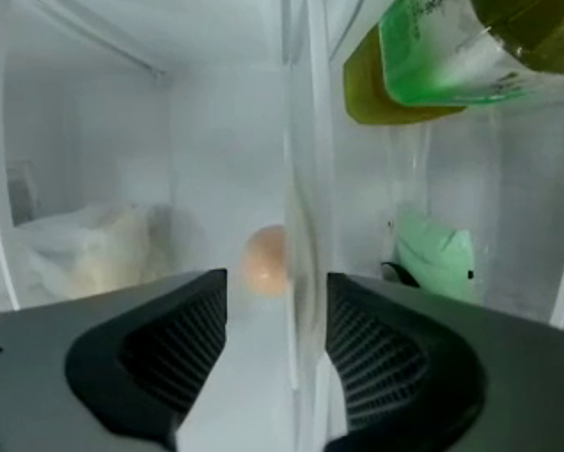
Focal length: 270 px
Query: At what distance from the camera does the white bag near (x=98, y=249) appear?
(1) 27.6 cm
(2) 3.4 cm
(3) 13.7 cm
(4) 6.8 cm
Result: (1)
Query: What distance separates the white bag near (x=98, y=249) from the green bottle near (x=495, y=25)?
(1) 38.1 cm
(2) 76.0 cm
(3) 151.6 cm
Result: (1)
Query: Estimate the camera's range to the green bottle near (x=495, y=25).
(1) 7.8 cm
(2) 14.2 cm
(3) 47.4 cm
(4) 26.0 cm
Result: (1)
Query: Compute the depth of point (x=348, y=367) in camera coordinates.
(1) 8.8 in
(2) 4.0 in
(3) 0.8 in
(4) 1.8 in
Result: (2)
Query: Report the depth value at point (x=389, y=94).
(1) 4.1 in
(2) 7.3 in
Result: (2)
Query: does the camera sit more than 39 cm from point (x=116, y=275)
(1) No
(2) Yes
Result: (1)
